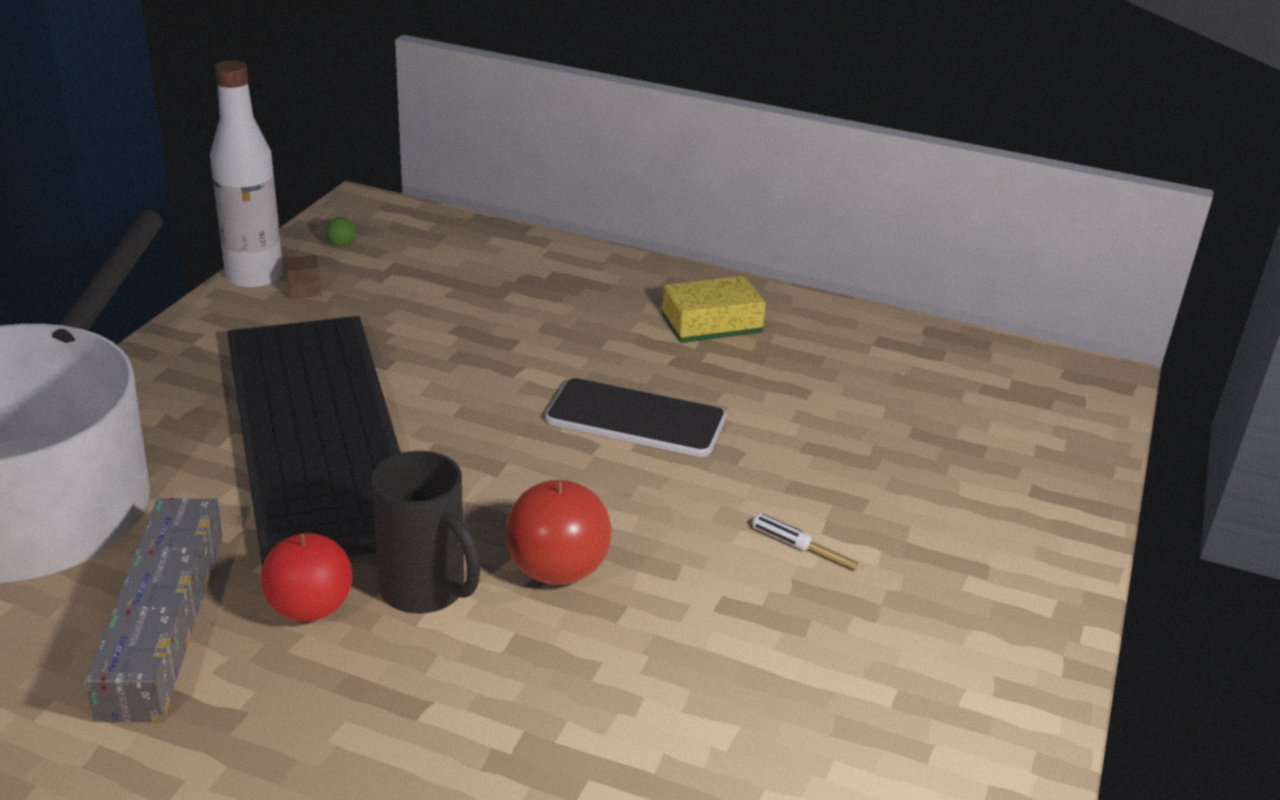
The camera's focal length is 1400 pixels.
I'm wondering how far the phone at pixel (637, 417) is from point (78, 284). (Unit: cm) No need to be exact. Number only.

143

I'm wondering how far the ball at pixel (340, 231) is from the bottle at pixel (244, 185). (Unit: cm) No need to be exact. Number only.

15

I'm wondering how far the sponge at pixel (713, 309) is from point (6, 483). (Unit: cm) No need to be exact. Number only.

68

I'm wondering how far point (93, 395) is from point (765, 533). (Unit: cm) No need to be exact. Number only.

59

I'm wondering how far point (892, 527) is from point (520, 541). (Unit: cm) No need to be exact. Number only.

33

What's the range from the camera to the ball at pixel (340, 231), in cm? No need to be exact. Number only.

154

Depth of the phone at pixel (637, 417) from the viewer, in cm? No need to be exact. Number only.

130

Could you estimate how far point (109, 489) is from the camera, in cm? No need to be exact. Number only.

110

